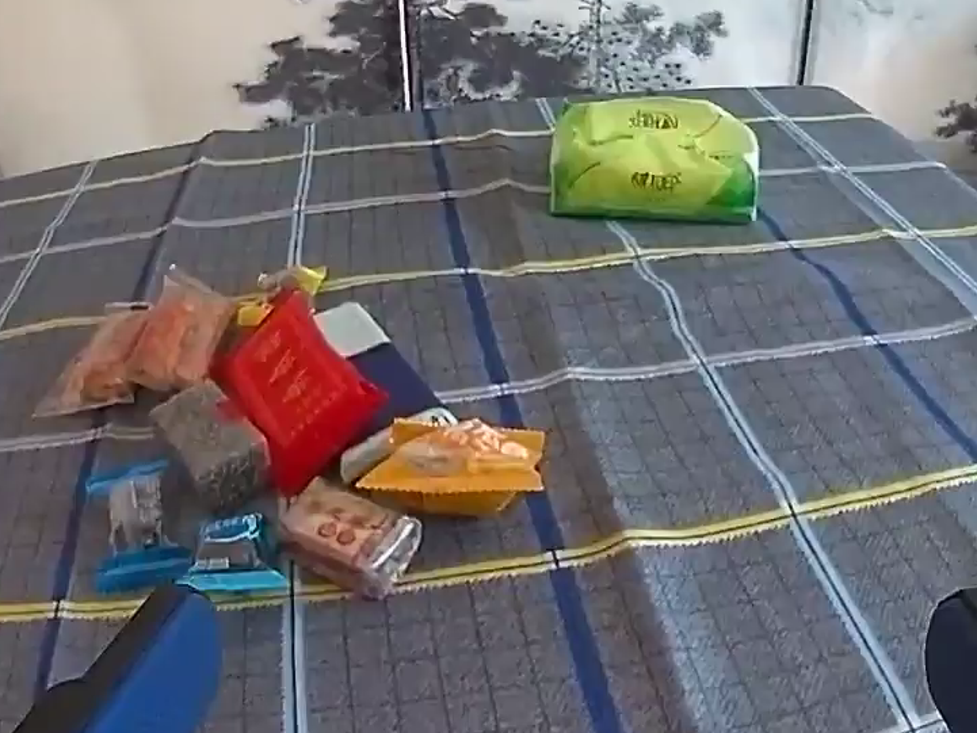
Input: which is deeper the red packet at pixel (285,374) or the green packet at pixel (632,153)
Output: the green packet
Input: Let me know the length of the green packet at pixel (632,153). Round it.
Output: 13 cm
